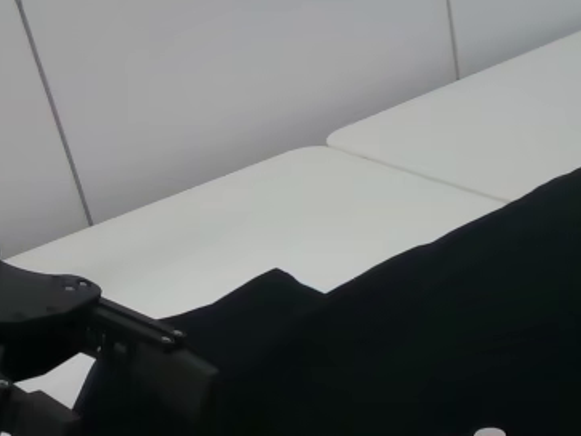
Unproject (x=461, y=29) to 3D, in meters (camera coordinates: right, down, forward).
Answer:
(0.167, -0.184, 0.966)

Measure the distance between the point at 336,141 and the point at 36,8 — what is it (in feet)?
0.904

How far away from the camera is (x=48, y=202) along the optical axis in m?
0.791

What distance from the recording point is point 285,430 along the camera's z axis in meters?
0.458

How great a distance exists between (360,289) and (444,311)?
0.060m

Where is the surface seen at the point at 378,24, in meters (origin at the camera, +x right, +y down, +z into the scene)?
(0.082, -0.180, 0.921)

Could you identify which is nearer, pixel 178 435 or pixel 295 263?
pixel 178 435

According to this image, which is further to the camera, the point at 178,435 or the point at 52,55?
the point at 52,55

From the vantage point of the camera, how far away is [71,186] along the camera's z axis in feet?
2.620

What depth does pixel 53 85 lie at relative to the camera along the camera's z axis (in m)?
0.772

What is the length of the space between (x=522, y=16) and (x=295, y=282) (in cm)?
50.8

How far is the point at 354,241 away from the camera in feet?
2.144

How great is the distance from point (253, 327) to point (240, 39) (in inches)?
14.25

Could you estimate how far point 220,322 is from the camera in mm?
577

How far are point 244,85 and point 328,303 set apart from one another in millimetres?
346

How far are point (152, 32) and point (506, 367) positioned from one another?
0.456 metres

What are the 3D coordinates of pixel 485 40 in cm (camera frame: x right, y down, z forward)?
(19.4, -17.6, 98.3)

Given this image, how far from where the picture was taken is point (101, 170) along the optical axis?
81.1 cm

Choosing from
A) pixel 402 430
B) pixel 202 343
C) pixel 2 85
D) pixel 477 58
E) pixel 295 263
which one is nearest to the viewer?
pixel 402 430

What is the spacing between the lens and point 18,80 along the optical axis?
2.476 ft

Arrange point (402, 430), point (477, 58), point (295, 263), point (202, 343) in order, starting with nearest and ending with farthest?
point (402, 430)
point (202, 343)
point (295, 263)
point (477, 58)

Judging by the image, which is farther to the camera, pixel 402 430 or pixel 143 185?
pixel 143 185

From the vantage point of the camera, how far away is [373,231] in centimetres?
66.1
